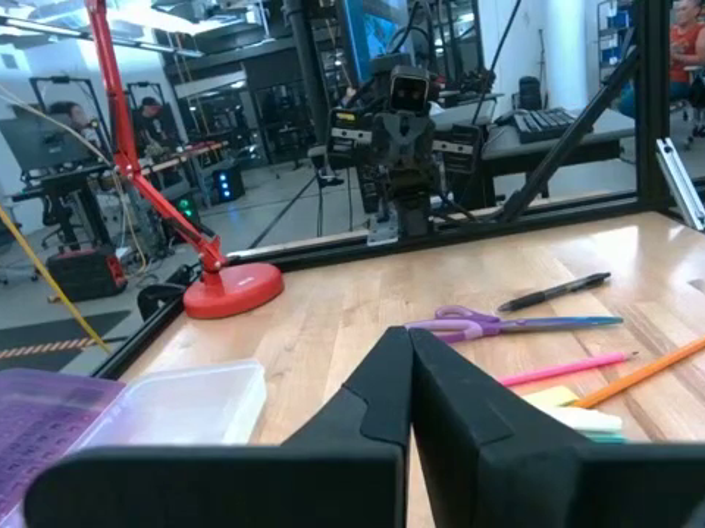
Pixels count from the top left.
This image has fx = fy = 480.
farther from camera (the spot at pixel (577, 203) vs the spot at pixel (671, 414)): the spot at pixel (577, 203)
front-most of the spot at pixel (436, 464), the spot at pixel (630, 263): the spot at pixel (436, 464)
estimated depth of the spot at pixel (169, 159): 4756 millimetres
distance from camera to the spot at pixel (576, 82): 4553 millimetres
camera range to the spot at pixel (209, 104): 5066 millimetres
